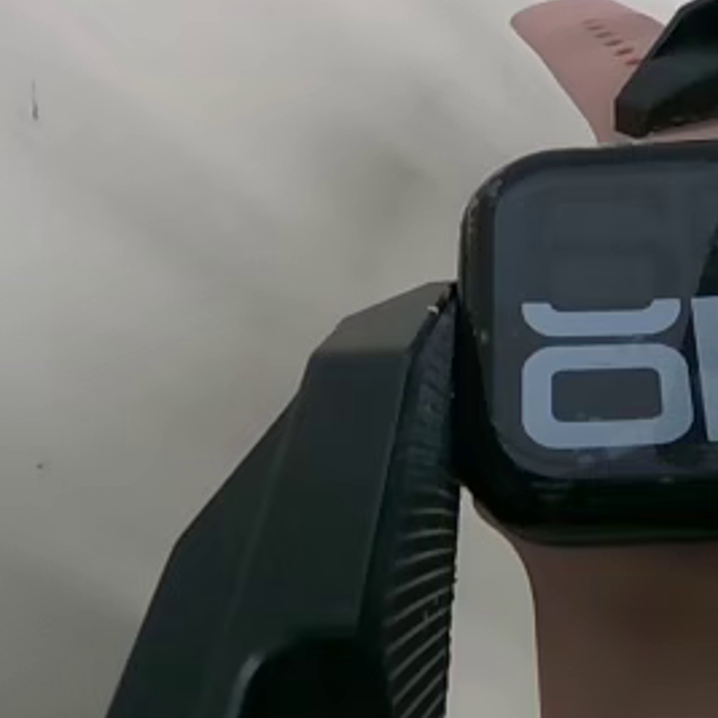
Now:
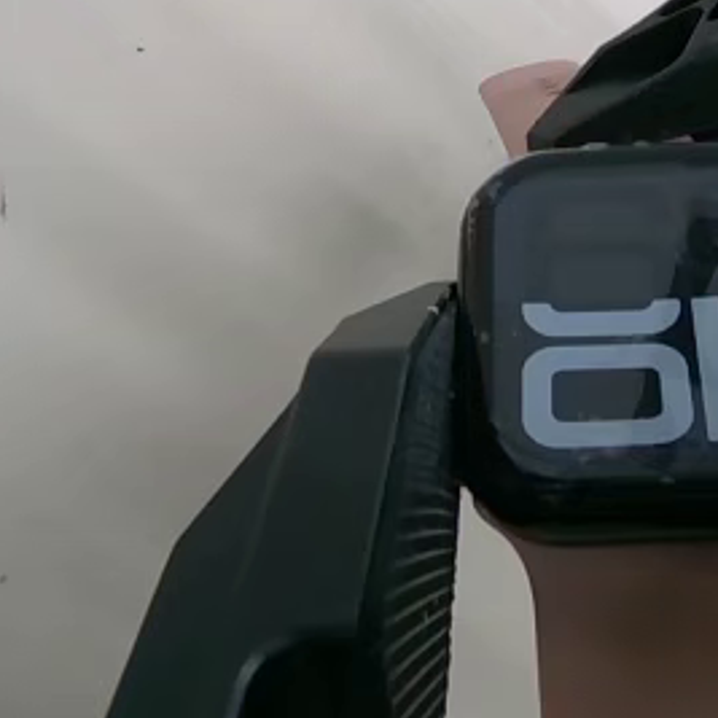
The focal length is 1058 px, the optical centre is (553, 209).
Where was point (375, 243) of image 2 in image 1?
[393, 169]
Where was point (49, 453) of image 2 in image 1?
[79, 351]
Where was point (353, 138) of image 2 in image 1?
[373, 66]
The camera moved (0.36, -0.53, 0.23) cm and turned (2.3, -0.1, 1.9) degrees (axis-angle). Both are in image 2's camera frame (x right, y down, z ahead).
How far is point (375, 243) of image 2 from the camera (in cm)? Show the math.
Match in image 1: (393, 169)
Lens distortion: small
Corrected for the turn = (393, 169) rotated by (-2.3, 0.1, -1.9) degrees = (394, 217)
Parallax in y = 217 − 243 = -26 px
Pixels from centre = 217 − 209 = 8 px
Depth = (focal length × move down − pixels from centre × move ahead) ÷ parallax = (1058 × (-0.53) − 8 × 0.23) ÷ (-26) = (-560.74 − 1.84) ÷ (-26) = -562.58 ÷ (-26) = 21.6 cm
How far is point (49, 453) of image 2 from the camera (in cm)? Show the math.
Match in image 1: (79, 351)
Lens distortion: small
Corrected for the turn = (79, 351) rotated by (-2.3, 0.1, -1.9) degrees = (84, 410)
Parallax in y = 410 − 453 = -43 px
Pixels from centre = 410 − 209 = 201 px
Depth = (focal length × move down − pixels from centre × move ahead) ÷ parallax = (1058 × (-0.53) − 201 × 0.23) ÷ (-43) = (-560.74 − 46.23) ÷ (-43) = -606.97 ÷ (-43) = 14.1 cm
